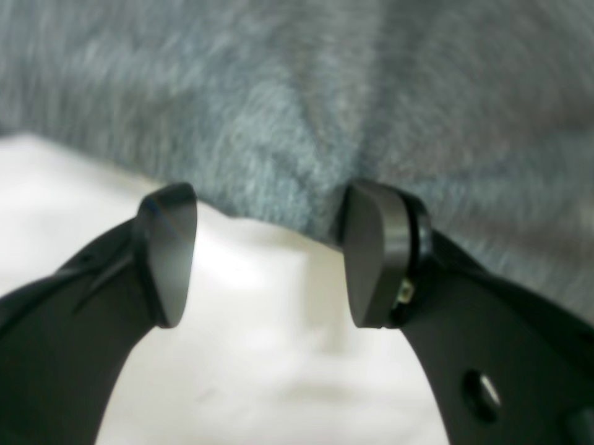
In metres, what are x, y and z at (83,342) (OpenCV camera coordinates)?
(-0.044, 0.025, 0.067)

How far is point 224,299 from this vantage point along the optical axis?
0.139 meters

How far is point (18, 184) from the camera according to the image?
130 millimetres

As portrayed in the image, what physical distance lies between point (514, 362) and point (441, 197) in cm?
6.3

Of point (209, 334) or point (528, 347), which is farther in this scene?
point (209, 334)

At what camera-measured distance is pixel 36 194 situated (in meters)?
0.130

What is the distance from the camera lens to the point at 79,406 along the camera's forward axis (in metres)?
0.067

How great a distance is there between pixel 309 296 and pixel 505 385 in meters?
0.077

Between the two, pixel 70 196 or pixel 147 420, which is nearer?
pixel 70 196

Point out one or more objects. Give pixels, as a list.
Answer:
- grey t-shirt (310, 112)

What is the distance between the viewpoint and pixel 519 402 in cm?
6.0

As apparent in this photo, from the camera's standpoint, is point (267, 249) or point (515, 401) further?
point (267, 249)

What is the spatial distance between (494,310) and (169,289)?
7.6cm

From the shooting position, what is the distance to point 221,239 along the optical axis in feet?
0.419

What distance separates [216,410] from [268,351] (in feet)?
0.185

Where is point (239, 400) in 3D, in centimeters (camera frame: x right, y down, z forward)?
(-2.9, 8.9, 16.6)

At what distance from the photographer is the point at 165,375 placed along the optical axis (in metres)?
0.167

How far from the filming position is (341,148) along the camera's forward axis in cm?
10.9
